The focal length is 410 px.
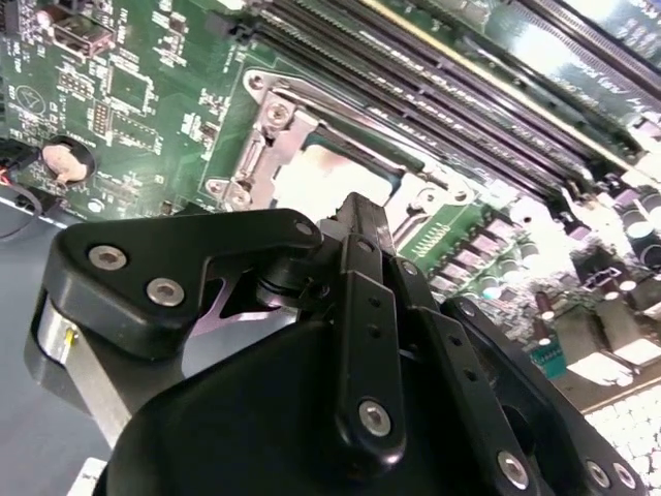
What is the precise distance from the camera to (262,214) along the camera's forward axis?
0.111 m

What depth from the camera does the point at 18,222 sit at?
0.205m

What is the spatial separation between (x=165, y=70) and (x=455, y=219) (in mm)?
136

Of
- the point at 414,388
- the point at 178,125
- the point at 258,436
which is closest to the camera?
the point at 258,436

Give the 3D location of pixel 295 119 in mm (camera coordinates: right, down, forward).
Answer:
(-13, -48, 156)

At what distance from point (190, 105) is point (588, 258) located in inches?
7.41

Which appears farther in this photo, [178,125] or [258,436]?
[178,125]

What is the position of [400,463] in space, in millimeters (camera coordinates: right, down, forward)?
(12, 36, 67)

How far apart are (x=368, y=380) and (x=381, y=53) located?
11.3 centimetres

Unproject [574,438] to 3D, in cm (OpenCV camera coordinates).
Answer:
(5.3, 4.2, 8.7)

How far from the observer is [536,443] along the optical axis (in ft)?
0.304

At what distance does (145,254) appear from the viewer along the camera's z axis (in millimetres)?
79

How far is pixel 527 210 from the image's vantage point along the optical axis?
17.5cm

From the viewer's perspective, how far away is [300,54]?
14.3 centimetres

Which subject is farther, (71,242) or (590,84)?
(590,84)

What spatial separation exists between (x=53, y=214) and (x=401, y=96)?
0.189 metres

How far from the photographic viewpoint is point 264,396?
0.068m

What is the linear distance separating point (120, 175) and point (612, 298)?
0.239 m

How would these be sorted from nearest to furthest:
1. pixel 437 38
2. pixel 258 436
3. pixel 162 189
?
pixel 258 436
pixel 437 38
pixel 162 189

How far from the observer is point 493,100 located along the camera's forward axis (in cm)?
14.5

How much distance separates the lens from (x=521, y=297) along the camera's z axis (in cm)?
20.9

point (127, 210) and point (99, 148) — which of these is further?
point (127, 210)

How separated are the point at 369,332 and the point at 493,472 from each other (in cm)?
3.3
